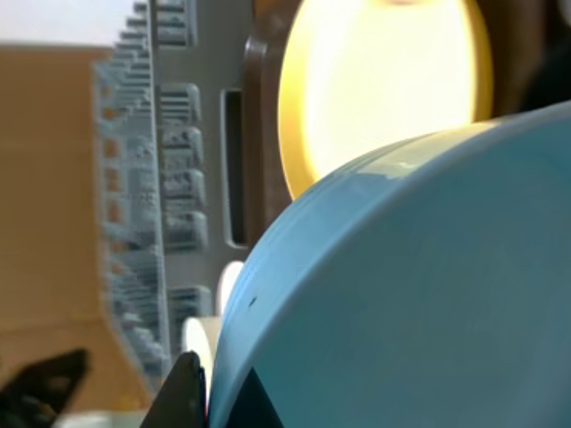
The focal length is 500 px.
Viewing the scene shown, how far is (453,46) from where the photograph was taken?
0.253m

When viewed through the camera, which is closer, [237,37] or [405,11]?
[405,11]

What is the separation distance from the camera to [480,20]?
0.775 feet

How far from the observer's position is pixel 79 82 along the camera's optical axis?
98.7 cm

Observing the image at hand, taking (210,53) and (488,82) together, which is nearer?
(488,82)

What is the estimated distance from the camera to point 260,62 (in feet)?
1.498

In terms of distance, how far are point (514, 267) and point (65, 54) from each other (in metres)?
1.047

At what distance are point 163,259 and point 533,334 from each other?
0.363 m

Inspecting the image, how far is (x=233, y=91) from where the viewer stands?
46.9 centimetres

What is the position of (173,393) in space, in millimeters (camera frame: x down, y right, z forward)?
(27, -17, 73)

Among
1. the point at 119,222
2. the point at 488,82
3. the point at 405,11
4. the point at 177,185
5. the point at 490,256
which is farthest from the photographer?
the point at 119,222

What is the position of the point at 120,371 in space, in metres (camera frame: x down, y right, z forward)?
(0.346, -0.360, 1.051)

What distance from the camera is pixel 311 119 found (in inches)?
14.74

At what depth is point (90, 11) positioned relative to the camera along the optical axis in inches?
34.04

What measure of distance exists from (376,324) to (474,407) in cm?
3.6

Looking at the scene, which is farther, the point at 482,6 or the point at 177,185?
the point at 177,185

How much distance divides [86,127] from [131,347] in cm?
53.2

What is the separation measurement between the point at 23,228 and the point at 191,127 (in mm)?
683

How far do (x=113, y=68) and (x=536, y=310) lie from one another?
73.9cm

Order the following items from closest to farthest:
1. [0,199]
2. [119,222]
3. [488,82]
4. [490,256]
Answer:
[490,256] → [488,82] → [119,222] → [0,199]

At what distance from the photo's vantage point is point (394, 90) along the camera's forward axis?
29.7 cm

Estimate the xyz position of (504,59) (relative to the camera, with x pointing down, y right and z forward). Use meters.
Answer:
(-0.068, 0.095, 0.236)

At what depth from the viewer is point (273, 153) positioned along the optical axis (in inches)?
17.65
